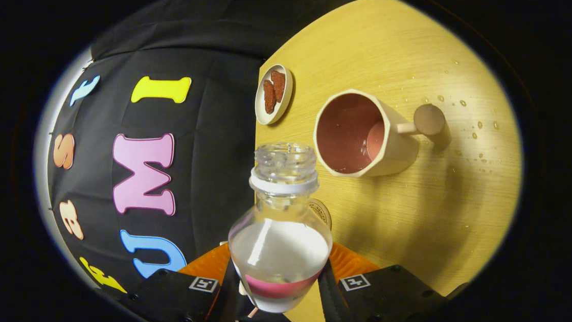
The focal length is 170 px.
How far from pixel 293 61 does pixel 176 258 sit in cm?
95.5

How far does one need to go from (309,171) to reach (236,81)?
859 millimetres

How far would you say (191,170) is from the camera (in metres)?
0.601

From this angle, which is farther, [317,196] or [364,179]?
[317,196]

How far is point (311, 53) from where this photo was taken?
1.068 feet

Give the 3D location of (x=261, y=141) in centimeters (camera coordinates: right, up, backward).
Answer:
(-8.0, 7.4, -55.5)

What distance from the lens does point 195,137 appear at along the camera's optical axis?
2.047 feet

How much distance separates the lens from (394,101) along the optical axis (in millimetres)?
179

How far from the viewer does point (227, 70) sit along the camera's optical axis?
28.77 inches

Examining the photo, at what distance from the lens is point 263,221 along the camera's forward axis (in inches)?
3.41

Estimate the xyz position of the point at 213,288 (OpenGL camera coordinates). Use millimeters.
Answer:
(-37, -74, -54)

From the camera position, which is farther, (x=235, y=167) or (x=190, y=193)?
(x=235, y=167)

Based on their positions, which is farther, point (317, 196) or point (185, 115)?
point (185, 115)

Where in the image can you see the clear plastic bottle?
(280, 235)

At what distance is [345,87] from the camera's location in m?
0.255

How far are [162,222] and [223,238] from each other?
0.282 m

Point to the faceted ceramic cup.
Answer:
(358, 133)

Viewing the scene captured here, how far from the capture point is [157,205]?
20.01 inches

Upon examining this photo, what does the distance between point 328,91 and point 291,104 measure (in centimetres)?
13.3
